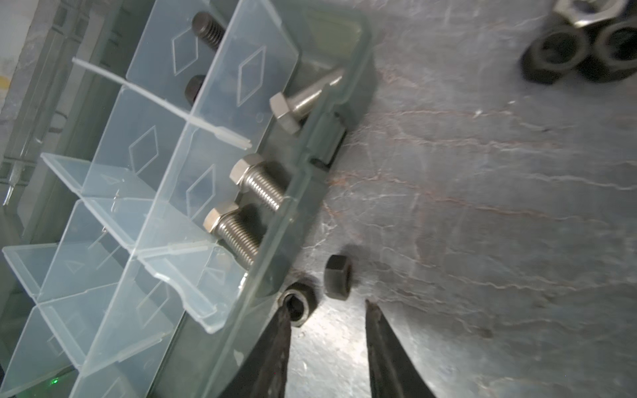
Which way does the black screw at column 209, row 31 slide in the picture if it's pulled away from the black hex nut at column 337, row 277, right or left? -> left
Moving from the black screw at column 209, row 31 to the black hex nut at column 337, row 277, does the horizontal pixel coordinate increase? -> yes
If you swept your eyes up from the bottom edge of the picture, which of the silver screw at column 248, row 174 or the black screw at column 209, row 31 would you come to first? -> the silver screw
